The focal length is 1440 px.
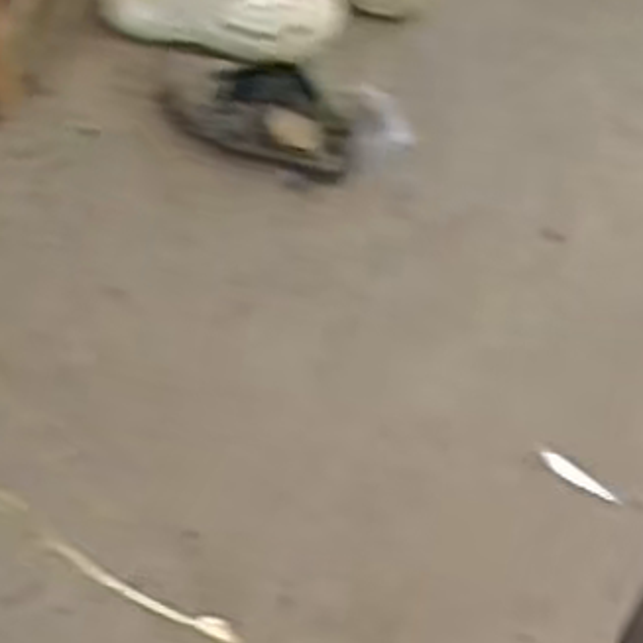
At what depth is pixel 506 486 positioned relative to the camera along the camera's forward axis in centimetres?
136.4

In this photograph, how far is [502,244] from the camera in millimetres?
1472

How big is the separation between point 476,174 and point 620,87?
0.195 meters

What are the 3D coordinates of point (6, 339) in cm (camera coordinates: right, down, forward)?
(-32.0, 1.8, 145.7)

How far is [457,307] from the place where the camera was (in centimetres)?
144.9

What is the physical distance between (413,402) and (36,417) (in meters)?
0.372

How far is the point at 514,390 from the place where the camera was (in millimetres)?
1401

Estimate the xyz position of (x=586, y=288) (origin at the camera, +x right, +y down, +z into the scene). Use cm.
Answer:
(26.7, -3.3, 146.8)

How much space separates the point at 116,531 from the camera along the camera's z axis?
133.6 centimetres

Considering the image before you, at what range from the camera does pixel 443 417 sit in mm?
1402

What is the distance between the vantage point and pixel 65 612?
1.304 meters

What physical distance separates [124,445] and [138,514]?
0.274 ft

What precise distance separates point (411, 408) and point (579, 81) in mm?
466

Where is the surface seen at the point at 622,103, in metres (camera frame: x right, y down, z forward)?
(0.335, -0.243, 1.633)

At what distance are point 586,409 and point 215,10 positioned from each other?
1.968 feet

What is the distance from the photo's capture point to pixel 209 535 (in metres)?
1.345

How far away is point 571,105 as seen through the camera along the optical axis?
1.634m

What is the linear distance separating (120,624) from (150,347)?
0.306 meters
